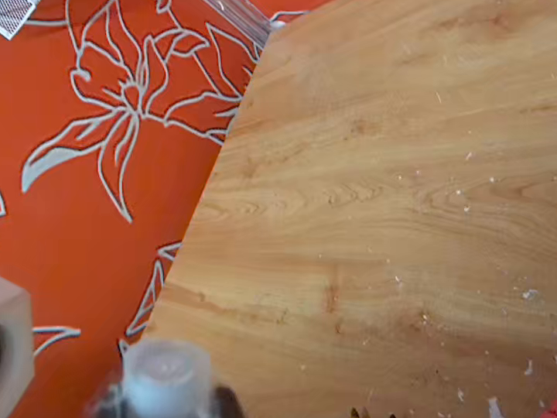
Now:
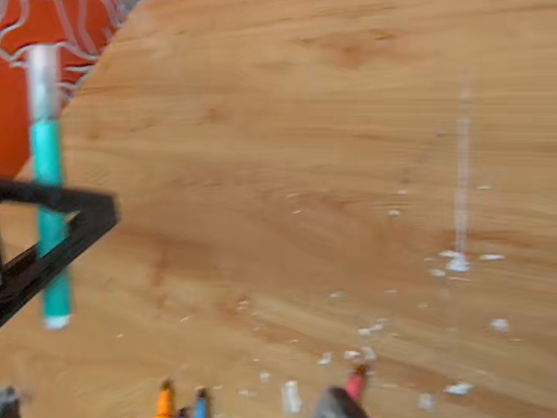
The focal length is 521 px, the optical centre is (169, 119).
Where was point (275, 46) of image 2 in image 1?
[413, 38]
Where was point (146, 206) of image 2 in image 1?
[308, 233]
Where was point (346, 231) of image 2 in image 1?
[528, 219]
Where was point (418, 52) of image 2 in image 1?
out of view
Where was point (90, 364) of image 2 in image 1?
[280, 398]
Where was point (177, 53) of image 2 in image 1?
[315, 73]
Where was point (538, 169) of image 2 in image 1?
out of view
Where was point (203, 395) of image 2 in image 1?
out of view
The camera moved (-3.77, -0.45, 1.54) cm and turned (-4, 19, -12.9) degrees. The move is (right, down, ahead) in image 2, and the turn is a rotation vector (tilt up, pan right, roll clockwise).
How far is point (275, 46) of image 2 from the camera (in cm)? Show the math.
Match in image 1: (413, 38)
Lens distortion: small, but non-square pixels can throw off triangulation
Estimated depth ≈ 61.1 cm
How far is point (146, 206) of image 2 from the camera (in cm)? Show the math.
Match in image 1: (308, 233)
Lens distortion: small, but non-square pixels can throw off triangulation
Estimated depth ≈ 55.0 cm
